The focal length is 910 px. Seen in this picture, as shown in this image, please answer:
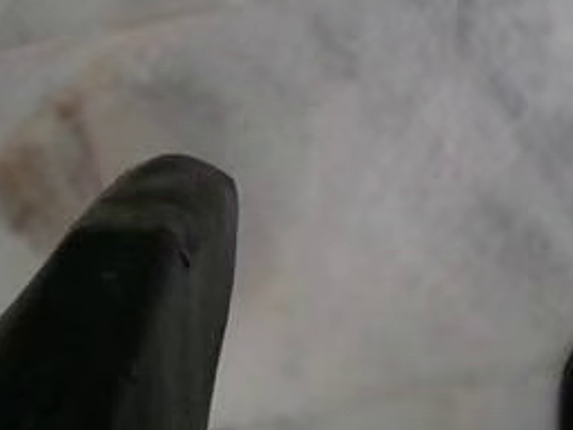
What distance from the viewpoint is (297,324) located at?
68.6 cm

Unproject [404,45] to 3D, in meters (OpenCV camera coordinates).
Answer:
(0.087, -0.125, 0.660)

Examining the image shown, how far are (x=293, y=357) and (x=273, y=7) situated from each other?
264mm

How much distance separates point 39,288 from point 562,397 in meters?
0.617

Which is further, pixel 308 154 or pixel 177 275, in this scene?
pixel 308 154

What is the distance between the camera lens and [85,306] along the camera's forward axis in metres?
0.069

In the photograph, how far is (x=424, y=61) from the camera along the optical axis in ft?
2.153

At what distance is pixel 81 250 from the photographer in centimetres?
7.6

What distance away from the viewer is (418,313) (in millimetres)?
662

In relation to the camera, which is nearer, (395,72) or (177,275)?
(177,275)

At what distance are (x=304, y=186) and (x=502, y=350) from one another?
18.9 centimetres

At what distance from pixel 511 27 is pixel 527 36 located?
13 mm

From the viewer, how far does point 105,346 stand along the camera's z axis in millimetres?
66

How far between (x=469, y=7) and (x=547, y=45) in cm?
6.4

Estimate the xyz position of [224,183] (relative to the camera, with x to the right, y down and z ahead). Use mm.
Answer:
(-7, -3, 102)

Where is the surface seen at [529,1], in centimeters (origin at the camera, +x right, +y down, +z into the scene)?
(17.7, -15.6, 63.7)

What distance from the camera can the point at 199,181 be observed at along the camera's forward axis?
0.310ft

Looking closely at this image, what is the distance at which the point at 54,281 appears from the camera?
0.073 meters

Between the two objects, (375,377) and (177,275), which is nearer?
(177,275)

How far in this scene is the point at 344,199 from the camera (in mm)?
674

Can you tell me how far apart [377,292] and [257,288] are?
9.2 cm
